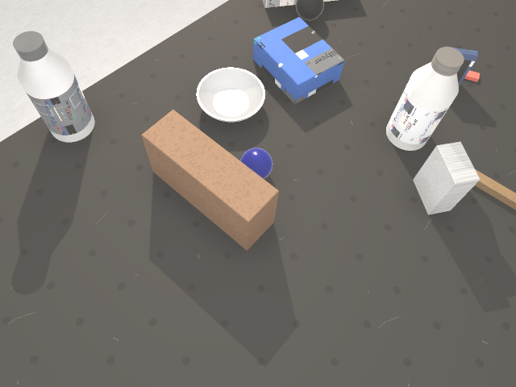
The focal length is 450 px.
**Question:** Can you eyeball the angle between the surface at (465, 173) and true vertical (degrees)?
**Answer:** 90

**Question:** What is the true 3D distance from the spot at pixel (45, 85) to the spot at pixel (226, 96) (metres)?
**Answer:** 0.226

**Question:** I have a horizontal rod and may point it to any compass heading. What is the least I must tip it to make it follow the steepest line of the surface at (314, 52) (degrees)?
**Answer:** 0

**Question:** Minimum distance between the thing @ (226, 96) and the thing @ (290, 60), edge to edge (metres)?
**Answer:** 0.028

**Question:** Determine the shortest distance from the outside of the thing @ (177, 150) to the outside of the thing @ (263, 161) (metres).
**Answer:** 0.017

